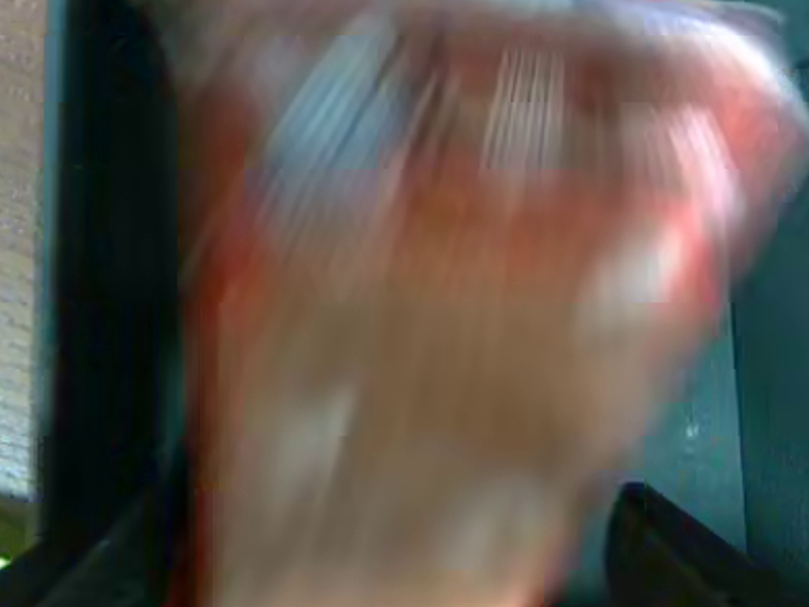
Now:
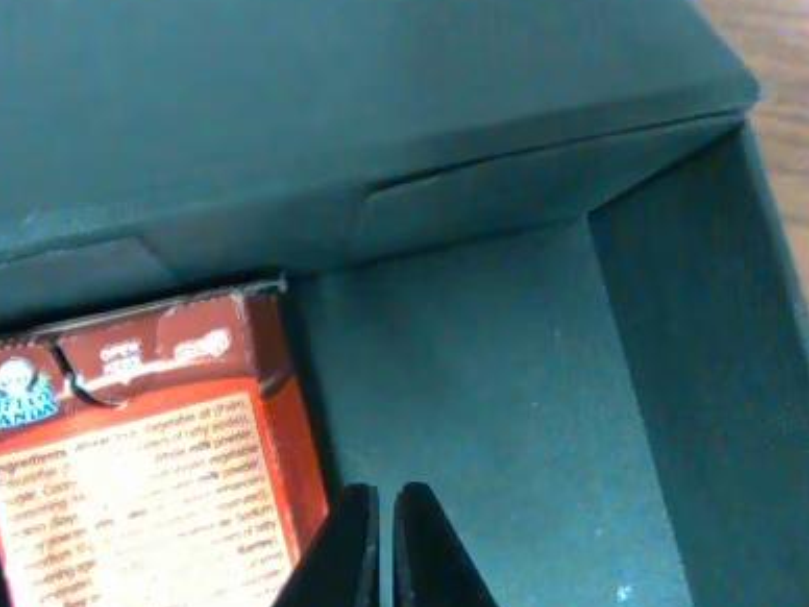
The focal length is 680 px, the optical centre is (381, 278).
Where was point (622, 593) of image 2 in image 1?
[690, 432]
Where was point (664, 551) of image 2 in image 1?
[726, 405]
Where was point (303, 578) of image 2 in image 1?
on the gripper
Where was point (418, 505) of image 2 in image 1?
on the gripper
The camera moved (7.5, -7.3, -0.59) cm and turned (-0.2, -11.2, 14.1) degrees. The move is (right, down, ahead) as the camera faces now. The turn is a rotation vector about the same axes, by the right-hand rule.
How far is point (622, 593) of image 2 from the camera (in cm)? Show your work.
In image 1: (690, 432)
Lens distortion: small
Corrected for the turn = (690, 432) rotated by (0.2, 11.2, -14.1) degrees = (900, 341)
Shift in x = 900 − 622 = 278 px
Pixels from centre = 900 − 381 = 519 px
Depth = (focal length × move right − pixels from centre × move ahead) ÷ shift = (680 × 7.5 − 519 × (-0.59)) ÷ 278 = (5100 − (-306.21)) ÷ 278 = 5406.21 ÷ 278 = 19.4 cm
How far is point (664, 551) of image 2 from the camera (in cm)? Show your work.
In image 1: (726, 405)
Lens distortion: small
Corrected for the turn = (726, 405) rotated by (0.2, 11.2, -14.1) degrees = (937, 302)
Shift in x = 937 − 664 = 273 px
Pixels from centre = 937 − 381 = 556 px
Depth = (focal length × move right − pixels from centre × move ahead) ÷ shift = (680 × 7.5 − 556 × (-0.59)) ÷ 273 = (5100 − (-328.04)) ÷ 273 = 5428.04 ÷ 273 = 19.9 cm
